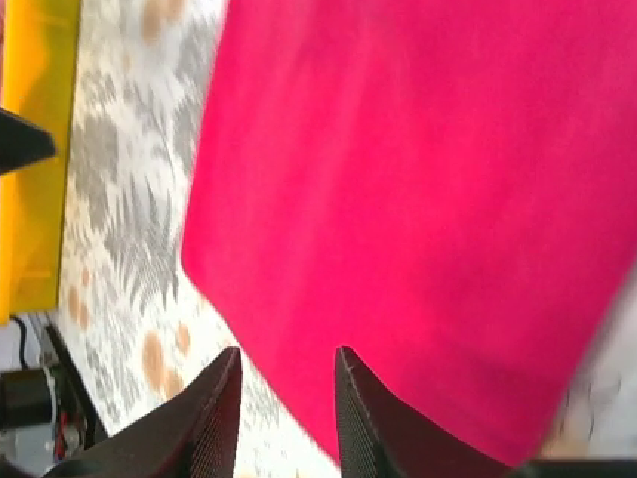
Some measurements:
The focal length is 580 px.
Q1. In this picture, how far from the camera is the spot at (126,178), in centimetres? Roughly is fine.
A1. Somewhere near 44 cm.

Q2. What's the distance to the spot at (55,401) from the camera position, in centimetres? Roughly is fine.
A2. 57 cm from the camera.

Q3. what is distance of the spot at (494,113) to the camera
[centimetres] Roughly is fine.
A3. Roughly 18 cm from the viewpoint.

